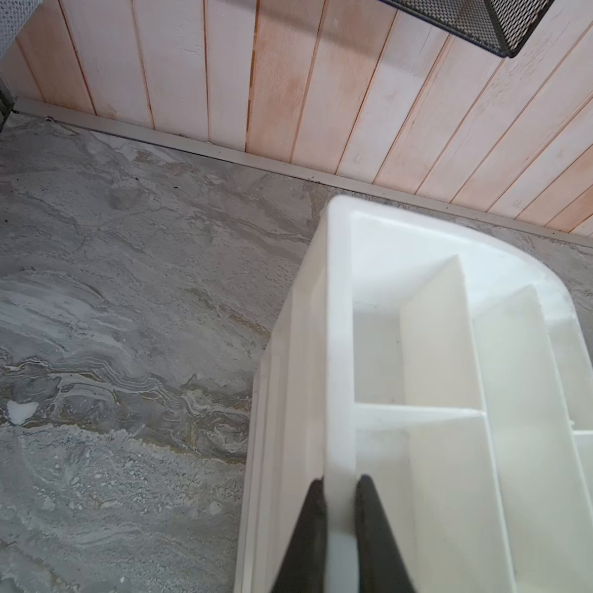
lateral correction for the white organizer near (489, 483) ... Right.
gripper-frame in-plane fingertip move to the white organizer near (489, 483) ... 5.8 cm to the right, 2.9 cm down.
